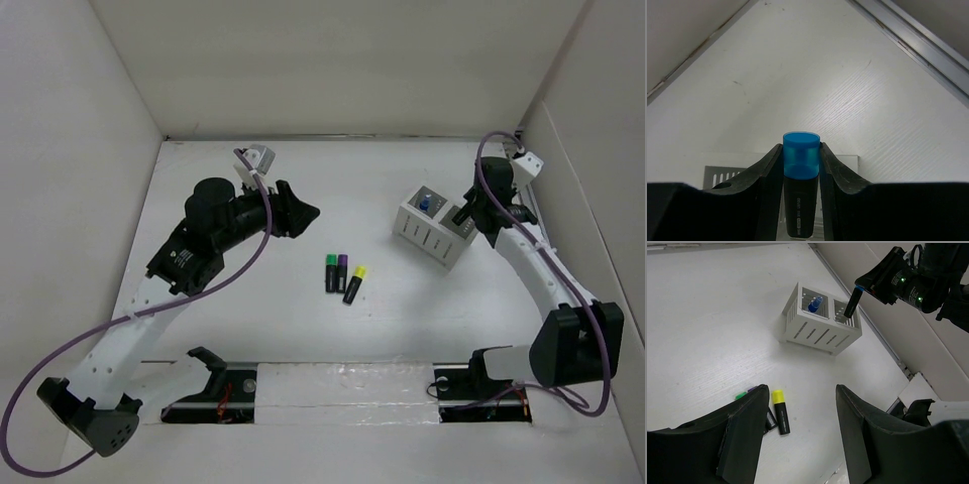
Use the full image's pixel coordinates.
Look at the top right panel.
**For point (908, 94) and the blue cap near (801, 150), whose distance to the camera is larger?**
Point (908, 94).

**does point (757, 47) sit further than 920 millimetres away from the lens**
No.

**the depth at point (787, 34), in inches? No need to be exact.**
Approx. 15 inches.

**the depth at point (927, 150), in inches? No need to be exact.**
Approx. 11 inches.

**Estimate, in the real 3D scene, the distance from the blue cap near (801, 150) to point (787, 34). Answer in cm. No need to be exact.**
Approx. 31 centimetres.

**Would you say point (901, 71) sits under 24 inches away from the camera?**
Yes.

